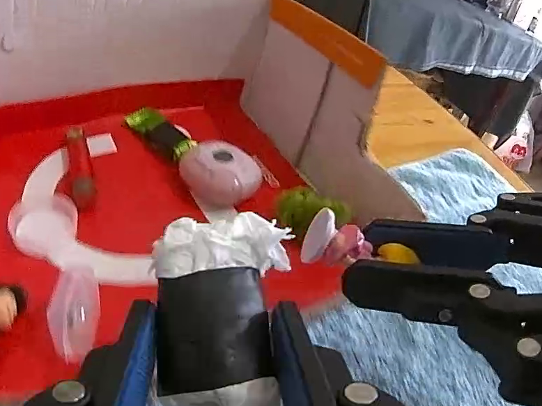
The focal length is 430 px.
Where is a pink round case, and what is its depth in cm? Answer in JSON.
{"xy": [220, 170], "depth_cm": 26.1}
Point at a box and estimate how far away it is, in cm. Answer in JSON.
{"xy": [87, 27], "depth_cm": 26.3}
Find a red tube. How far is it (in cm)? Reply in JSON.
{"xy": [79, 170], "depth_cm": 25.6}
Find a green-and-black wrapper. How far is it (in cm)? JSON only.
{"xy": [159, 134], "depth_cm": 29.9}
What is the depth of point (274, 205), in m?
0.28
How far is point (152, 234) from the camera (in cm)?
24.6
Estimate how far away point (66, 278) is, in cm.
17.2
